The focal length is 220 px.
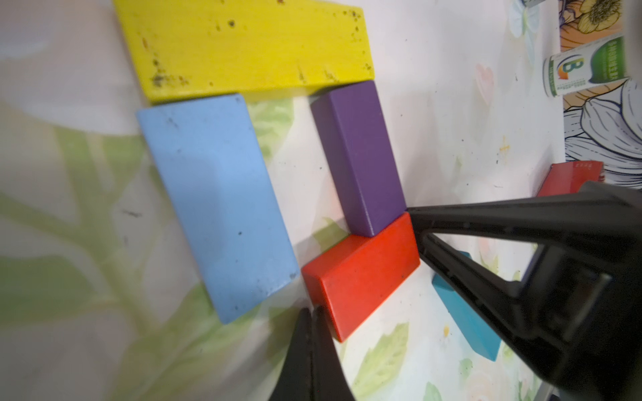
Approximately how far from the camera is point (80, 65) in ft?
0.202

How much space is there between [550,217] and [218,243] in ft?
0.414

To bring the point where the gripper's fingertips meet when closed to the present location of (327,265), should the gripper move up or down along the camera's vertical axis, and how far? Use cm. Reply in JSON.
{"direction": "up", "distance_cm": 2.3}

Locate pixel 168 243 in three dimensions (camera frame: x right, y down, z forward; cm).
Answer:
(-4.7, 1.5, 7.2)

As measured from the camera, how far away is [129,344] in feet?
0.220

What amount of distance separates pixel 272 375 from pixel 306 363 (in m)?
0.036

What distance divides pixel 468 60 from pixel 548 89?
0.217 meters

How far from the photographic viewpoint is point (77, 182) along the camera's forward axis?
0.200 ft

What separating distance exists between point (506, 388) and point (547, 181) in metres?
0.232

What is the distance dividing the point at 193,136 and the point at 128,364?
66 mm

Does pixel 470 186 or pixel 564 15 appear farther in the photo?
pixel 564 15

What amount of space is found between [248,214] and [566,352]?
13.2 centimetres

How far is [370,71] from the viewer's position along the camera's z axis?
4.00 inches

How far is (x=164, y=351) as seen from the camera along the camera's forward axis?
2.82 inches

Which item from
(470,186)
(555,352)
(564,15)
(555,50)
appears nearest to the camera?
(555,352)

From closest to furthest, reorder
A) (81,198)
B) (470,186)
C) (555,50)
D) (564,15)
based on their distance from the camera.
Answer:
1. (81,198)
2. (470,186)
3. (555,50)
4. (564,15)

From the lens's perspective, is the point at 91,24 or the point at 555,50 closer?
the point at 91,24

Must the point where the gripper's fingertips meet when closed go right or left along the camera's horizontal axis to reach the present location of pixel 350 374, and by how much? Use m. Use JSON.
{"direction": "right", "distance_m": 0.019}

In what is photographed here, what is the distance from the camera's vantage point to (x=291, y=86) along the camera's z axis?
8.1 centimetres

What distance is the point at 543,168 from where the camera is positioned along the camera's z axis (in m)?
0.292

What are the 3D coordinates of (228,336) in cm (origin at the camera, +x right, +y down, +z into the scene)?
(-3.1, 4.8, 8.2)

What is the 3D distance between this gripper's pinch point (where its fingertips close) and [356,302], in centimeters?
1.9

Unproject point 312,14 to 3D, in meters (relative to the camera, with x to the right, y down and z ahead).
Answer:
(-0.001, -0.064, 0.085)

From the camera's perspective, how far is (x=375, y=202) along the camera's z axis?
0.337 ft

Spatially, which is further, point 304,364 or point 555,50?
point 555,50

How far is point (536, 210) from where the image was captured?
0.324ft

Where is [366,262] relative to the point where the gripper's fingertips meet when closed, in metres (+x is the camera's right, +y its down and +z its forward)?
(0.023, -0.022, 0.004)
